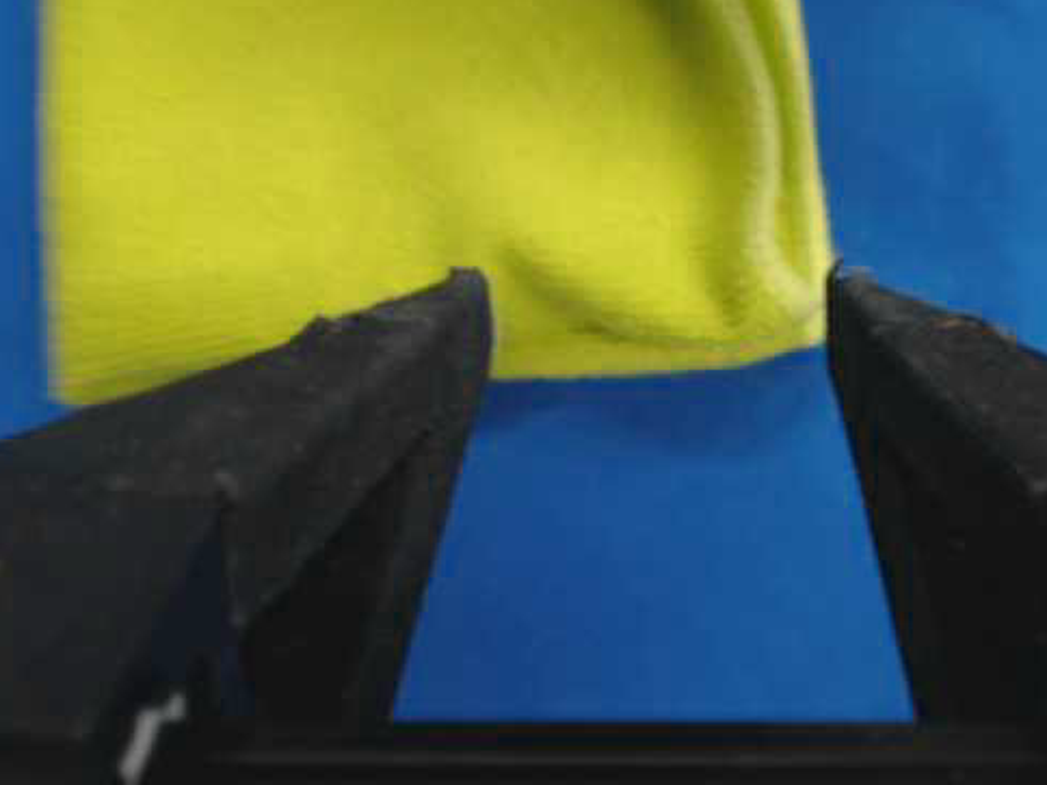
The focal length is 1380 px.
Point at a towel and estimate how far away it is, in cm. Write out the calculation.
Position in the image: (399, 16)
Edge pixels: (44, 76), (802, 44)
Apparent size = sqrt((802 - 44)**2 + (76 - 44)**2) = 759 px
True size ~ 13.5 cm
Depth = focal length * true size / apparent size = 1380 * 13.5 / 759 = 24.5 cm
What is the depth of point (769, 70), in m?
0.23
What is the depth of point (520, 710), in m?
0.23
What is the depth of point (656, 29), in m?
0.24
